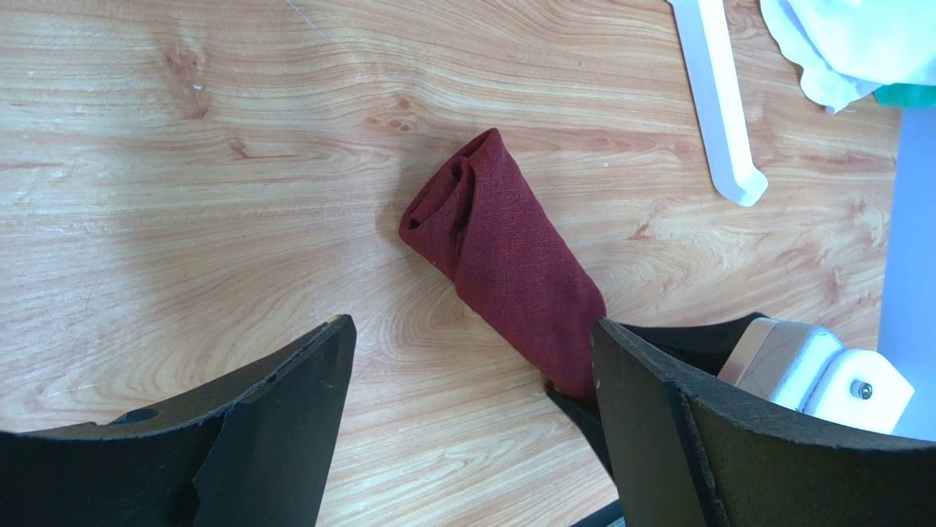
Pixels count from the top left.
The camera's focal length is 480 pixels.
| range to the napkin located at column 505, row 258 from gripper tips | 90 mm |
